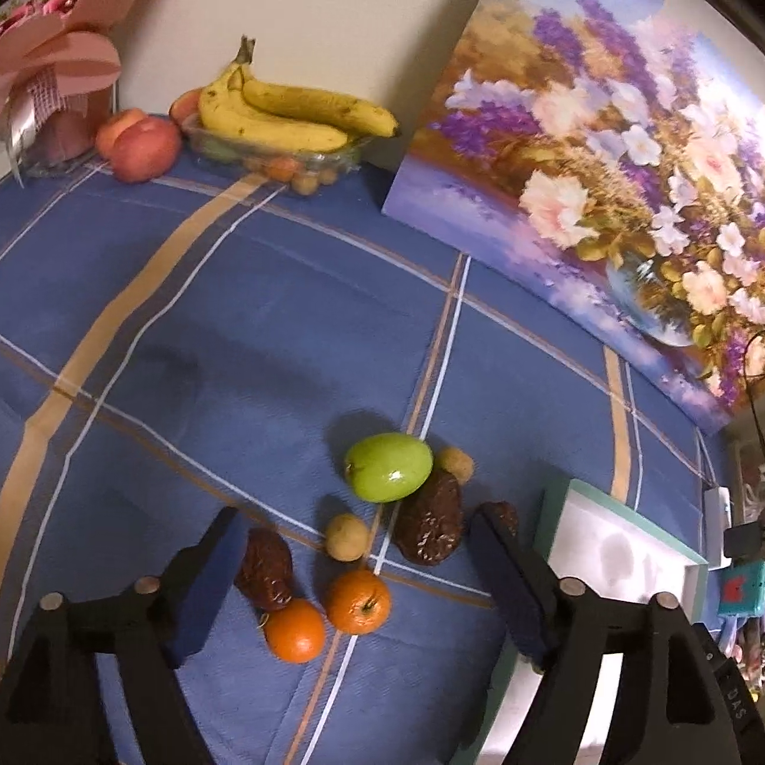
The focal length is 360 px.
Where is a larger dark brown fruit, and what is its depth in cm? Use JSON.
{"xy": [431, 524], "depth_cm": 18.9}
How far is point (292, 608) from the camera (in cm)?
15.7
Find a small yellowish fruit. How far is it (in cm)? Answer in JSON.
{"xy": [347, 537], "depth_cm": 18.4}
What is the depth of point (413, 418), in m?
0.242
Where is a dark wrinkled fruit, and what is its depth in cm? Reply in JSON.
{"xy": [266, 568], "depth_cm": 15.6}
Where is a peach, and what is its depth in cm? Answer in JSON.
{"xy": [138, 147], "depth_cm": 23.4}
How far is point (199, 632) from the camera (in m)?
0.066
